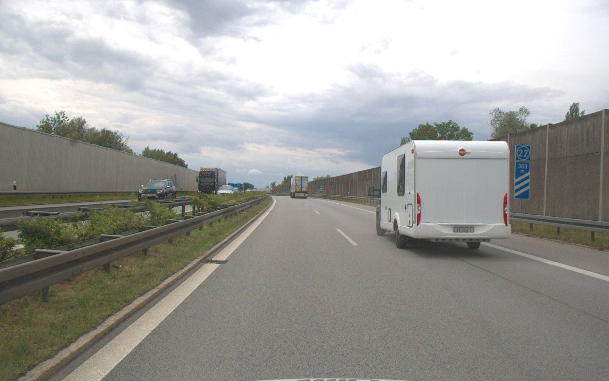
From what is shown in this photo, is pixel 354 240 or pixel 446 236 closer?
pixel 446 236

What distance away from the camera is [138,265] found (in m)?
8.78

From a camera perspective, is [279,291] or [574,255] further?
[574,255]

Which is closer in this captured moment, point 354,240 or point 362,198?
point 354,240

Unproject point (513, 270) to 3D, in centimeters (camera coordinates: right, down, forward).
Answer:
(401, 147, 987)

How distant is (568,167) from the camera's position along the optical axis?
66.6 feet

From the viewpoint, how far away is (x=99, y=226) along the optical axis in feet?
28.5

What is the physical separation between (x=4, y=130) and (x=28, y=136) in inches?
112

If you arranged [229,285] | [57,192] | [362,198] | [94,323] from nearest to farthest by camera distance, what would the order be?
1. [94,323]
2. [229,285]
3. [57,192]
4. [362,198]

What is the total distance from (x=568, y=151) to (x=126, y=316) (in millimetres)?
19187

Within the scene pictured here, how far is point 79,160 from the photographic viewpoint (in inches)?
1663

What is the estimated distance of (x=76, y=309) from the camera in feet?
19.5

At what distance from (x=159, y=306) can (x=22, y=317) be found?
182 centimetres

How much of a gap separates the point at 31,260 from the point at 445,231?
775 cm

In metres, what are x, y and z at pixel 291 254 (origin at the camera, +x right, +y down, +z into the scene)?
(-0.30, 1.42, 11.96)

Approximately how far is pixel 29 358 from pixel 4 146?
31.3 meters

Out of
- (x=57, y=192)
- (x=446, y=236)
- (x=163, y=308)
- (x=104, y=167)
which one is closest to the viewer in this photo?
(x=163, y=308)

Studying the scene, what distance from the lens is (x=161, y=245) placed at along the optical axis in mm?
11082

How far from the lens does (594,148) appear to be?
60.7ft

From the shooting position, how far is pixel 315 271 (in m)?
9.64

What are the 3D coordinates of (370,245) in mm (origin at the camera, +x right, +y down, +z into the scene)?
(1794, 1432, 14030)

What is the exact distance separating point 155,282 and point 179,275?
41.0 inches

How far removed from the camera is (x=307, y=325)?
5.89 m
